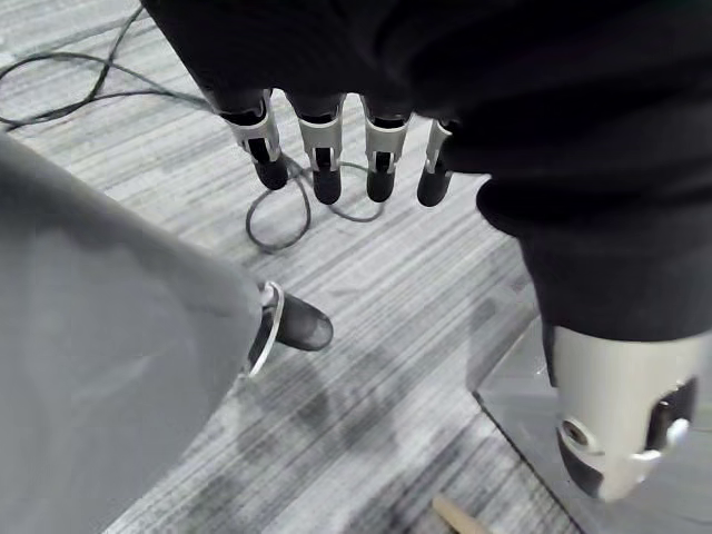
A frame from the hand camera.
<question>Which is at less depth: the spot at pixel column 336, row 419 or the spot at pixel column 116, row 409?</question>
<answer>spot at pixel column 116, row 409</answer>
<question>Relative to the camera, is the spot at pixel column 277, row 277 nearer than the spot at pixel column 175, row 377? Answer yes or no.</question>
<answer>No.</answer>
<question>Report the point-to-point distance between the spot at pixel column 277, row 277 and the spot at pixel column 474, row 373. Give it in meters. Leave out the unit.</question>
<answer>0.359</answer>
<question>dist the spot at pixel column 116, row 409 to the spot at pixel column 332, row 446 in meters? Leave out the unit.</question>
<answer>0.419</answer>
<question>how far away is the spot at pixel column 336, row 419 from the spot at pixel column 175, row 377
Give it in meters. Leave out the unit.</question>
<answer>0.401</answer>
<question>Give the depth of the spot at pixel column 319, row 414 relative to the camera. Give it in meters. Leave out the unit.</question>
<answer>0.484</answer>
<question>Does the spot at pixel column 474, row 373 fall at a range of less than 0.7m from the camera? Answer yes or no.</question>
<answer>Yes.</answer>
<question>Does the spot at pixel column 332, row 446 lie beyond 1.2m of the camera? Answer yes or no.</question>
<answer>No.</answer>
